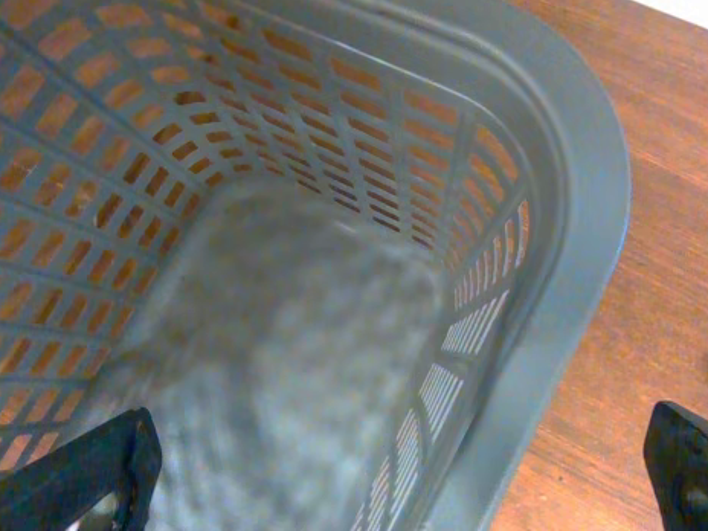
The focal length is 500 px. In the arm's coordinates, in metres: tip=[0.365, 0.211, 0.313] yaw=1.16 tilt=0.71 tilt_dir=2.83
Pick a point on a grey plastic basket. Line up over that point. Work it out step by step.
Grey plastic basket: pixel (121, 95)
Where the gripper would land: (438, 394)
Error right in the picture ≈ -0.188 m
Error up in the picture ≈ 0.178 m
Picture right, in the arm's axes = (cos(yaw), sin(yaw)) = (cos(1.16), sin(1.16)) = (0.399, 0.917)
Picture up, in the arm's axes = (-sin(yaw), cos(yaw)) = (-0.917, 0.399)
Move = error right × picture right + error up × picture up = -0.188 × (0.399, 0.917) + 0.178 × (-0.917, 0.399) = (-0.238, -0.101) m
Goal = tip + move = (0.365, 0.211) + (-0.238, -0.101) = (0.127, 0.110) m
Distance to move = √((-0.238)² + (-0.101)²) = 0.259 m
Lined up before moving (within 0.02 m)? 0.259 ≥ 0.02, so no
